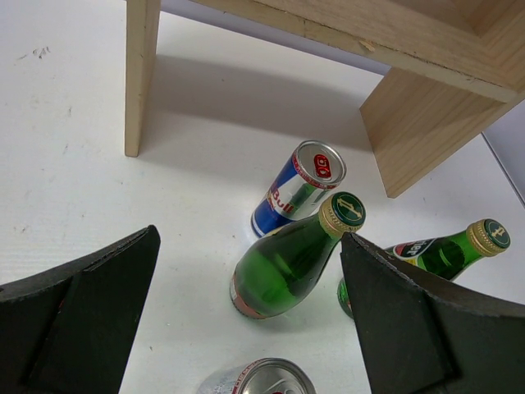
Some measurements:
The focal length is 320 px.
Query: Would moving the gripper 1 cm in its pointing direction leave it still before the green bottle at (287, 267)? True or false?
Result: true
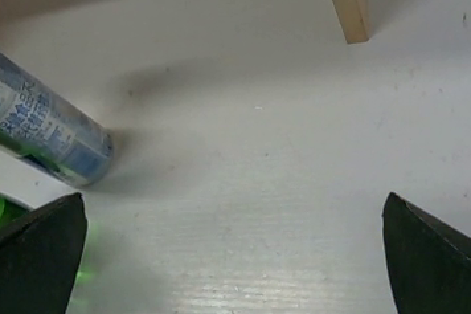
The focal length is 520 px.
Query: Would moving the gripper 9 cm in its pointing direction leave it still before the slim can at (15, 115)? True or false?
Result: true
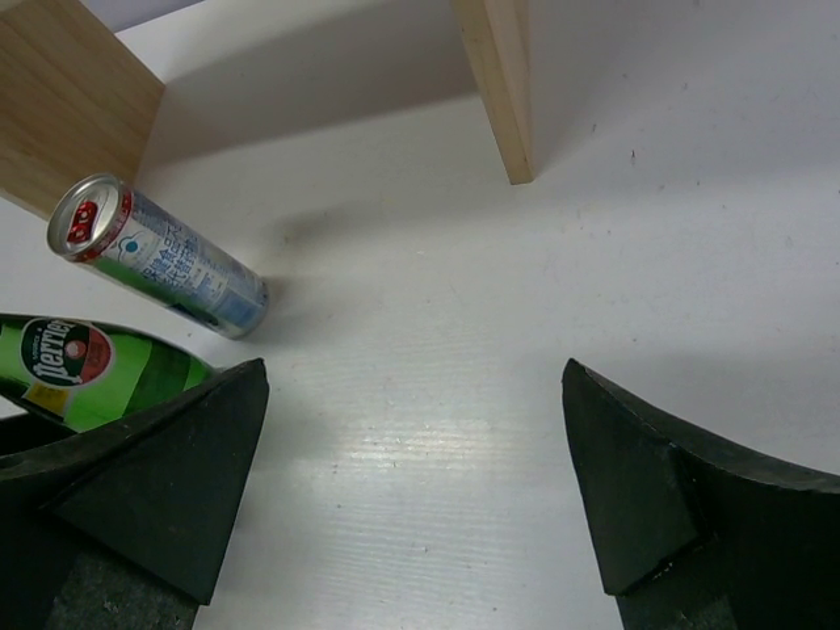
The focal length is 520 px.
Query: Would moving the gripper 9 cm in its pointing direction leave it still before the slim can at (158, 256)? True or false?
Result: true
